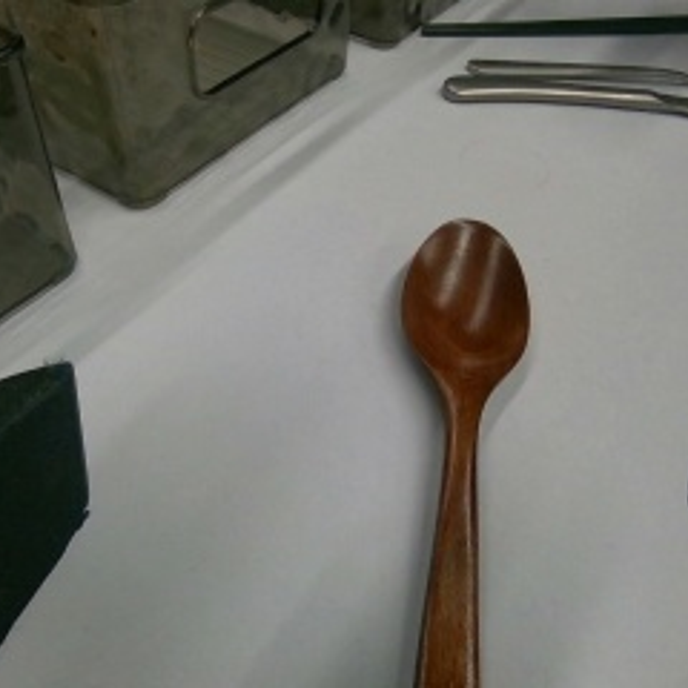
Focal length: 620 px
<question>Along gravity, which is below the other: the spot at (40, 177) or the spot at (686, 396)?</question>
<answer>The spot at (686, 396)</answer>
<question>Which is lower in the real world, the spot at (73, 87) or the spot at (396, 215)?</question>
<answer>The spot at (396, 215)</answer>
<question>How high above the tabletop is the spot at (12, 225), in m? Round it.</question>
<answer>0.03 meters</answer>
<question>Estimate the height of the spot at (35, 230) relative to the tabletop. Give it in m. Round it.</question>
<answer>0.02 meters</answer>
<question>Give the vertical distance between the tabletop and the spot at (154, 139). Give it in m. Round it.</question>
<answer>0.03 meters</answer>
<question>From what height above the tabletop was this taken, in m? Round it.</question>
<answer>0.16 meters</answer>
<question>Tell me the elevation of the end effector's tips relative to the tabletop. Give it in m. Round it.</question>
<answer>0.07 meters</answer>
